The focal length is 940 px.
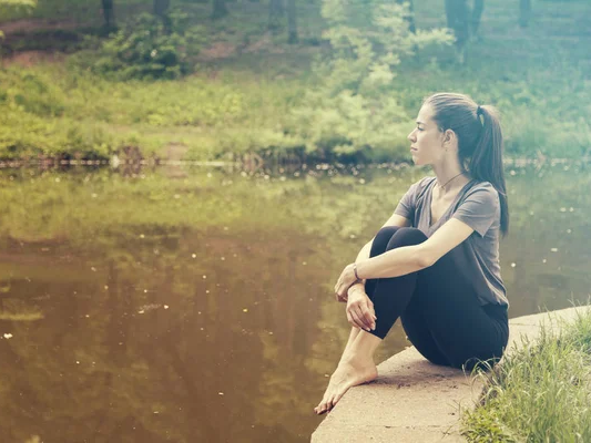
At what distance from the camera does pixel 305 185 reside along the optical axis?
13.3m

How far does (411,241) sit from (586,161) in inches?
621

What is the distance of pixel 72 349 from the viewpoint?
15.8 feet

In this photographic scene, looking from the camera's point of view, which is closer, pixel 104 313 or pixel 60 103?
pixel 104 313

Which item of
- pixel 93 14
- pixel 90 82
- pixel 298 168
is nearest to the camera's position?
pixel 298 168

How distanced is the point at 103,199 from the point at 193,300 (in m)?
5.27

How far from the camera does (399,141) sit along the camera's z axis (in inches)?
669

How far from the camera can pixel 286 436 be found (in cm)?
363

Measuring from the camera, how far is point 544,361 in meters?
3.40

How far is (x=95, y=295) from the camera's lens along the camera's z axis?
20.1ft

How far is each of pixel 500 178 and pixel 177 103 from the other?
1631 centimetres

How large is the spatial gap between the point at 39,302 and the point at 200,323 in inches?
47.3

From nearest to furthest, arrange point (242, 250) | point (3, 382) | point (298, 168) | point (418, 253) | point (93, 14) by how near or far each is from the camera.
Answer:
1. point (418, 253)
2. point (3, 382)
3. point (242, 250)
4. point (298, 168)
5. point (93, 14)

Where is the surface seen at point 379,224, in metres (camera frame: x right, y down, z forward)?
(0.86, 0.03, 9.54)

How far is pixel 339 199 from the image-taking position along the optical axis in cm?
1152

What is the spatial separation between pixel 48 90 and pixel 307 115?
598cm

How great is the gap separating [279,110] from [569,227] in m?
10.3

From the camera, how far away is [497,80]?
22.7 meters

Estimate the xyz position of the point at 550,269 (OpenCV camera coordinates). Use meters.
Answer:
(1.97, 0.37, 7.30)

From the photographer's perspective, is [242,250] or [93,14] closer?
[242,250]

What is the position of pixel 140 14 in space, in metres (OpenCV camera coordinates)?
(-4.00, -5.33, 24.16)

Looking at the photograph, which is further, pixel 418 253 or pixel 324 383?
pixel 324 383

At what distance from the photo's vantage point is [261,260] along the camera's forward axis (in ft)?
24.3
